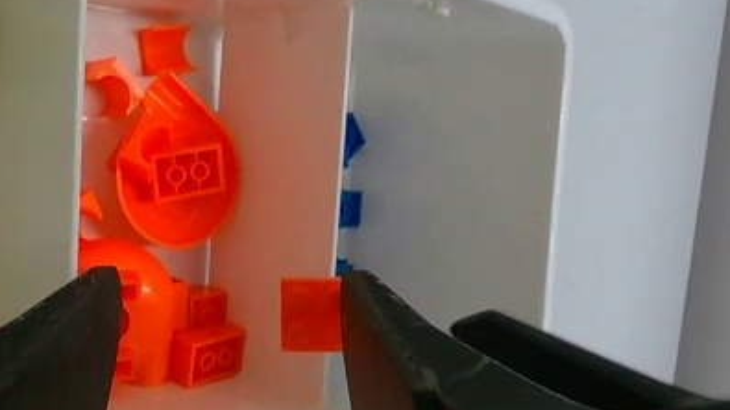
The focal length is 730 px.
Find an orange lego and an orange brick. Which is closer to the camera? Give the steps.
Orange lego: pixel (311, 322), depth ≈ 15.3 cm
Orange brick: pixel (209, 351), depth ≈ 24.0 cm
Depths: 15.3 < 24.0
Closer: orange lego
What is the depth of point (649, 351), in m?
0.584
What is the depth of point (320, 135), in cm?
22.2
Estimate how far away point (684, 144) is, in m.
0.596
